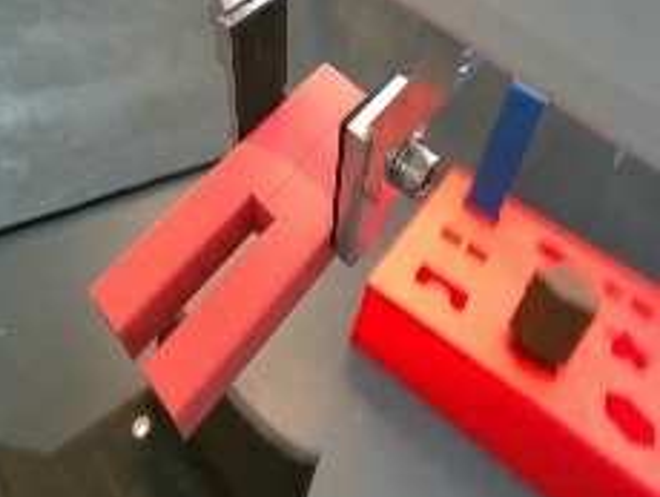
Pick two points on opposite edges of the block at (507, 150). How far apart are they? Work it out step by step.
Real span: about 2.9 cm
Opposite edges: (489, 143), (520, 156)
Apparent span = sqrt((520 - 489)^2 + (156 - 143)^2) = 34 px
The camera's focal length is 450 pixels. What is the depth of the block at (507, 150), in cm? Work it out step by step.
Depth = focal length * real span / apparent span = 450 * 2.9 / 34 = 38.4 cm
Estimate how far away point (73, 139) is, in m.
0.399
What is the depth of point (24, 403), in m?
0.274
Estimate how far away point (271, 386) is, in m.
0.325
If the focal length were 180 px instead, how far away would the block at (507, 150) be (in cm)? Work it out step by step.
Depth = focal length * real span / apparent span = 180 * 2.9 / 34 = 15.4 cm
